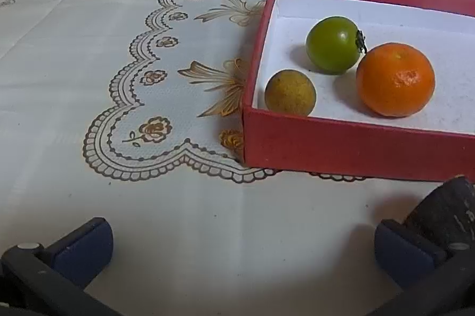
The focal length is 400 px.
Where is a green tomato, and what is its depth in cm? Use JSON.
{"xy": [331, 44], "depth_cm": 23.3}
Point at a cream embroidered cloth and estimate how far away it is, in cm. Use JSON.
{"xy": [42, 108], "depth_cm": 22.8}
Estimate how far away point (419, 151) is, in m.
0.163
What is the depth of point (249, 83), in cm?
18.6
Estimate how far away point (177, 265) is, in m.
0.146
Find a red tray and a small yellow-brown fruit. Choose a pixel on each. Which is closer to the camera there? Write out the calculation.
Red tray: at (458, 156), depth ≈ 16.1 cm
Small yellow-brown fruit: at (290, 92), depth ≈ 19.8 cm
Depths: 16.1 < 19.8
Answer: red tray
